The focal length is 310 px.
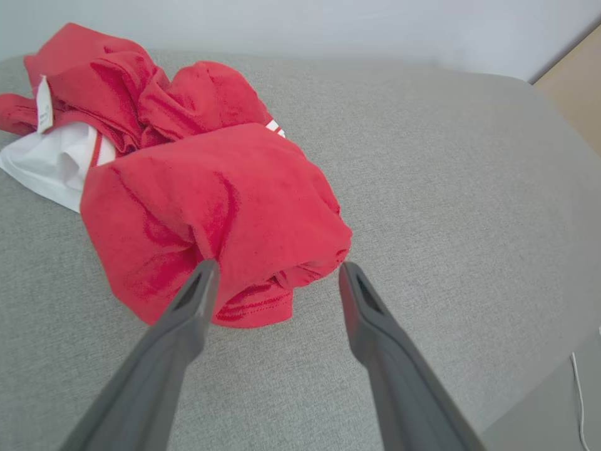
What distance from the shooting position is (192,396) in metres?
0.20

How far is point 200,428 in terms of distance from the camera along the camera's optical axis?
0.635ft

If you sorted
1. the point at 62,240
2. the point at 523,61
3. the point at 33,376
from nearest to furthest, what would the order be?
the point at 33,376, the point at 62,240, the point at 523,61

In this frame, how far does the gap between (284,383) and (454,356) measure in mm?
169

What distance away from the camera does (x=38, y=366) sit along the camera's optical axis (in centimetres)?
18.2

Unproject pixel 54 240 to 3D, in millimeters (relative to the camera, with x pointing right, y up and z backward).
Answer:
(-192, -11, -221)

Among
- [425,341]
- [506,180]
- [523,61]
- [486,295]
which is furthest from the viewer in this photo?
[523,61]

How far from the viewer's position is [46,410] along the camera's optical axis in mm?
172

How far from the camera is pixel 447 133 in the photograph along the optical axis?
0.45m

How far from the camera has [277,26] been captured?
1.596ft

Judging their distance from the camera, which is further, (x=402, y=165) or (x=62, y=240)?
(x=402, y=165)

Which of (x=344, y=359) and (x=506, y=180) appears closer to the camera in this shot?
(x=344, y=359)

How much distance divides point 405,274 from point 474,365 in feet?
0.35

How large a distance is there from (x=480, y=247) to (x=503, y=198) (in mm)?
108

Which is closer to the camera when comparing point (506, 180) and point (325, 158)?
point (325, 158)

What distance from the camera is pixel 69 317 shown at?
0.665 feet

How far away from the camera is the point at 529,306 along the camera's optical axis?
13.96 inches

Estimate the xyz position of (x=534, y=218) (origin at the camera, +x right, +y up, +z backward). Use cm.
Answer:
(31.7, 0.9, -43.0)

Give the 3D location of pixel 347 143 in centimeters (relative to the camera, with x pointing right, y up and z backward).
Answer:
(5.2, 9.5, -36.6)

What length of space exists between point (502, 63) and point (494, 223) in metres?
0.54

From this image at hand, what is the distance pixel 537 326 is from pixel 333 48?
1.688 ft

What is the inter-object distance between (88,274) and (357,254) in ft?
0.76

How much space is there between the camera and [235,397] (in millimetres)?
208
